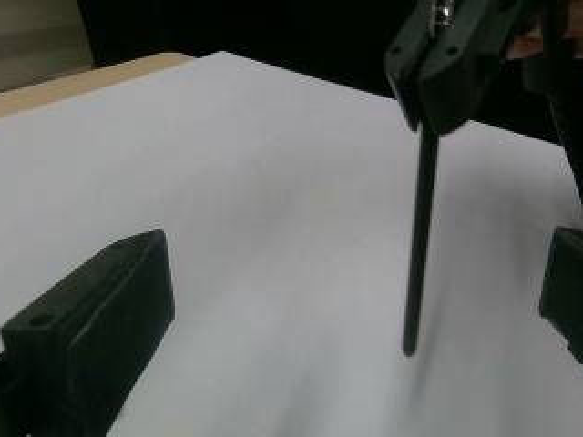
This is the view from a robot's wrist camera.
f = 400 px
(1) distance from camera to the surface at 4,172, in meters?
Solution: 0.304 meters.
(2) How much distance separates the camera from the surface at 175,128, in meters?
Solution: 0.389 meters.
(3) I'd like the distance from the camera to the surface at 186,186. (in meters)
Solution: 0.312 meters.
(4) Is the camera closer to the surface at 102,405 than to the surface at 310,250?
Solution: Yes.
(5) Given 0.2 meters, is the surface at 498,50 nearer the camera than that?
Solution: Yes.
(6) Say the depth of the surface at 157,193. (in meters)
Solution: 0.301 meters.
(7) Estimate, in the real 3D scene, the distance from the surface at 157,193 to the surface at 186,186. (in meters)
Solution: 0.022 meters.
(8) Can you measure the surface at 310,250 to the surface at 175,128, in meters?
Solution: 0.206 meters.
